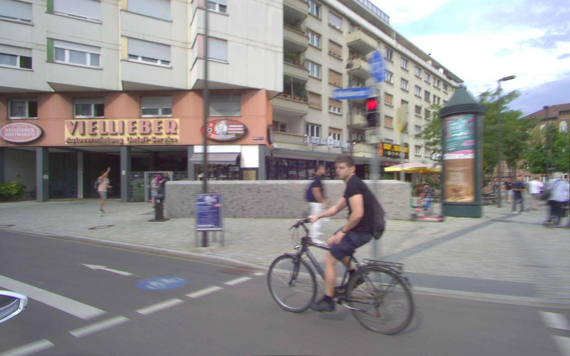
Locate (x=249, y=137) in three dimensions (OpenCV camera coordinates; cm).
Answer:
(-227, -278, 1841)

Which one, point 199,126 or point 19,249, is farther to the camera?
point 199,126

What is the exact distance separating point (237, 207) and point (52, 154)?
2061 cm

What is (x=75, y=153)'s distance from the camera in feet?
75.6

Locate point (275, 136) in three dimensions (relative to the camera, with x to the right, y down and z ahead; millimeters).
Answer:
(-809, -3585, 22886)

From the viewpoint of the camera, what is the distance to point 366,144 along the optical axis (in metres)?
30.3

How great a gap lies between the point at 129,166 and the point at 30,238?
11016mm

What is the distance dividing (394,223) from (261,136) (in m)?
16.1

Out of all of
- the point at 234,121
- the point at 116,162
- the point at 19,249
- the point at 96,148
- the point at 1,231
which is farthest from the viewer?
the point at 116,162

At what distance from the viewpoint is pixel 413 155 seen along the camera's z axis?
136 ft

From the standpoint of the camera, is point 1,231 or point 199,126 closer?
point 1,231

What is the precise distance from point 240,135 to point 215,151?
1.88 meters

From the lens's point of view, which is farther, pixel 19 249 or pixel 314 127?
pixel 314 127

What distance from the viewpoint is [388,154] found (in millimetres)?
32292

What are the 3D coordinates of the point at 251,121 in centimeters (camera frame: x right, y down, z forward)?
(-215, -374, 1841)

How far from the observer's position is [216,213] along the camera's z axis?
23.1 ft

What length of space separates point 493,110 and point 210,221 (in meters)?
18.7

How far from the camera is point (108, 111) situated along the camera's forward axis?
18.8 metres

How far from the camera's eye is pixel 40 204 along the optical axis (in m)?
17.3

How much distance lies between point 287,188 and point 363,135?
939 inches

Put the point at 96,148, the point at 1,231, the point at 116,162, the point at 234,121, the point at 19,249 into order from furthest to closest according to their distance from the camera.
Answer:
the point at 116,162 > the point at 96,148 > the point at 234,121 > the point at 1,231 > the point at 19,249

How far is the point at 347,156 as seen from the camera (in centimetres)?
3054

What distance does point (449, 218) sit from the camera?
12.0 metres
